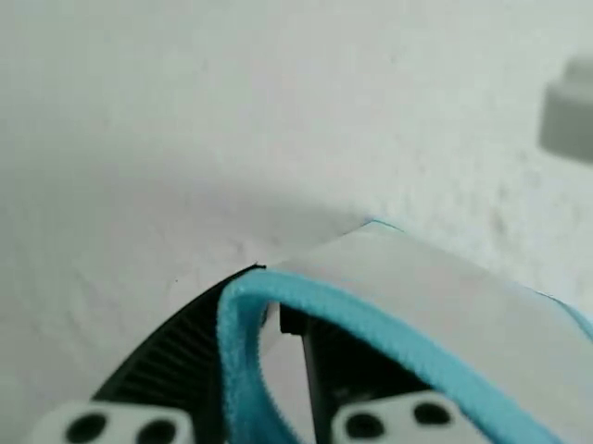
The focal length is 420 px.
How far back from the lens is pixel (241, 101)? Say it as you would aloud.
twenty-five centimetres
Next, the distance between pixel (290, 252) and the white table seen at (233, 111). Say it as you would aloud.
nine centimetres
